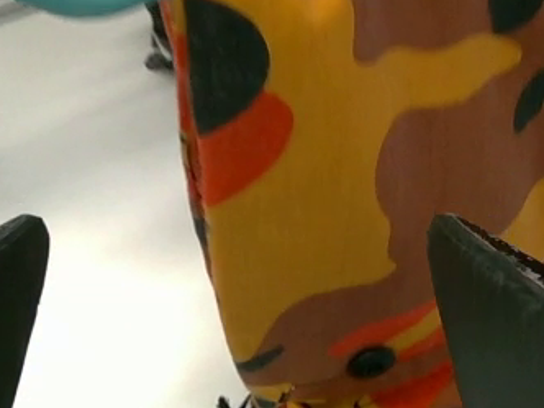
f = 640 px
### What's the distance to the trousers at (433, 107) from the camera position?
Close to 18.9 centimetres.

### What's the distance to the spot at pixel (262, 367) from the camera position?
Close to 23.9 centimetres.

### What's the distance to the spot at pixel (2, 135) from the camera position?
Close to 56.6 centimetres.

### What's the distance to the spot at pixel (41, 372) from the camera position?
Close to 43.0 centimetres.

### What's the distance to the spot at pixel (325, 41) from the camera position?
Close to 15.0 centimetres.

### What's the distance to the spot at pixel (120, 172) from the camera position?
Close to 53.7 centimetres.

